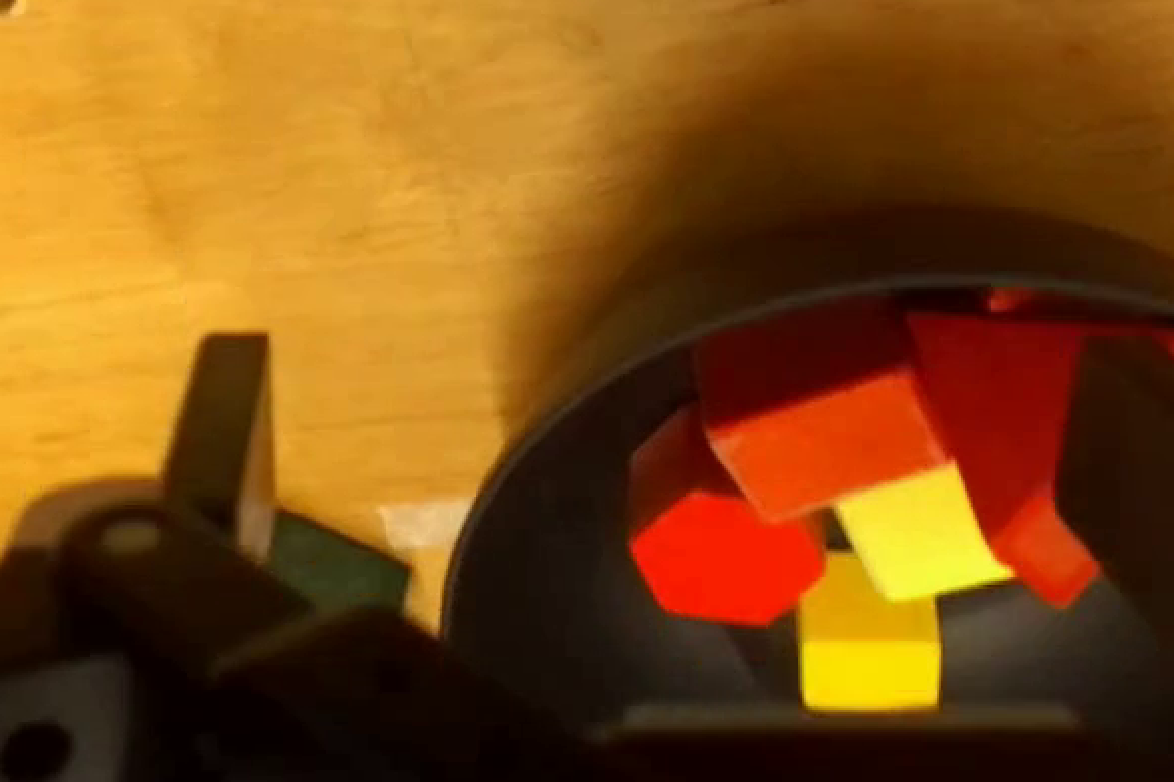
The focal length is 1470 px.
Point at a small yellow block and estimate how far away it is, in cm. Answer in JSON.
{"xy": [863, 634], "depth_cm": 30.6}
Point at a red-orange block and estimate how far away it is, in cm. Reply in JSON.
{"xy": [728, 563], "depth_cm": 28.2}
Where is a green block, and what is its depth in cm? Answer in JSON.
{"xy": [336, 569], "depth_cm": 34.3}
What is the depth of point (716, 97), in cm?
27.7
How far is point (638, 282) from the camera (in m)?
0.30
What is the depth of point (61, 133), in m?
0.31
